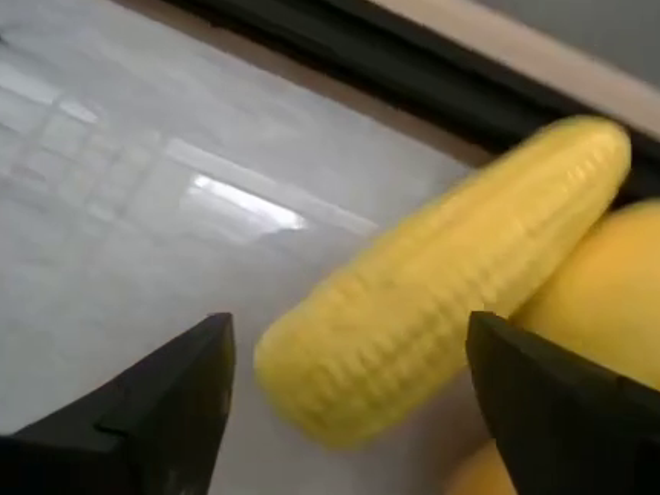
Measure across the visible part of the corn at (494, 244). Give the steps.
Physical size ≈ 12.3 cm
Edge pixels: (283, 414), (626, 139)
Size in the image = sqrt((626 - 283)^2 + (414 - 139)^2) = 440 px
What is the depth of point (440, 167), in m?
0.178
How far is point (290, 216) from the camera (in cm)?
17.6
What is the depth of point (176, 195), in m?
0.176
